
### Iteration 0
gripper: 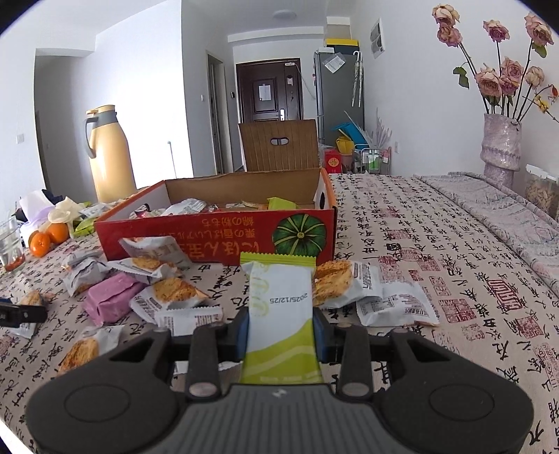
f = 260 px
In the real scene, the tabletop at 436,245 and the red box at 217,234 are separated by 29.7 cm, point to point.
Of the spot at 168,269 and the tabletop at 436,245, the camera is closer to the spot at 168,269.
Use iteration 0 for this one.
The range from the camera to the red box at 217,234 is 28.7 cm.

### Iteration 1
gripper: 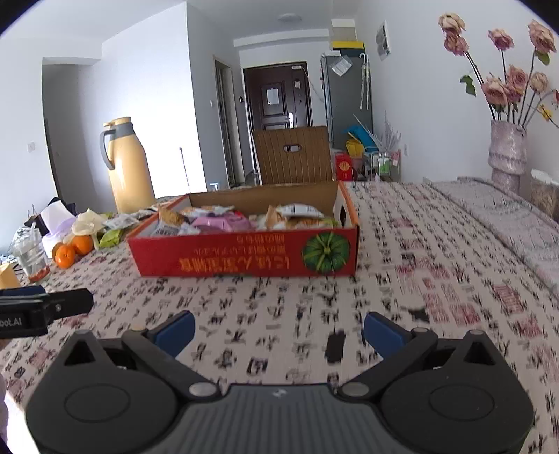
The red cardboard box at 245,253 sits 32.4 cm from the camera.
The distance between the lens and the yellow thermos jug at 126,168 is 66.1 cm.
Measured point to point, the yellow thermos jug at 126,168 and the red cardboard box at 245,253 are 60.0 cm apart.

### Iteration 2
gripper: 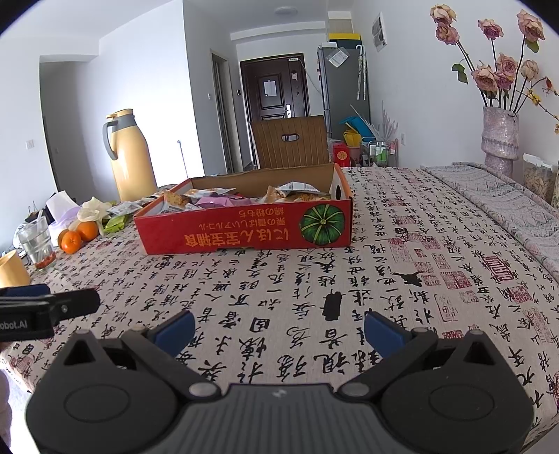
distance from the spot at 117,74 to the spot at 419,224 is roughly 366.9 cm
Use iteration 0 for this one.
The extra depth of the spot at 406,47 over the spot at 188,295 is 92.2 cm.
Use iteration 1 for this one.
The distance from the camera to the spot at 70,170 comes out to 290.5 cm.
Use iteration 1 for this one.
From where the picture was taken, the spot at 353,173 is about 203.0 cm away.
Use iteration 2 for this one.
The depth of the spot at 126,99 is 239.4 cm.
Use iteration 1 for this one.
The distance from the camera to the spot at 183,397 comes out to 5.3 cm.
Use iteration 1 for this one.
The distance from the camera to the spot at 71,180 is 297.7 cm.
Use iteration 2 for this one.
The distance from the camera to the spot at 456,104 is 87.9 cm.
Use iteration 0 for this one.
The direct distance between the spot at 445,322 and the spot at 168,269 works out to 28.2 cm.
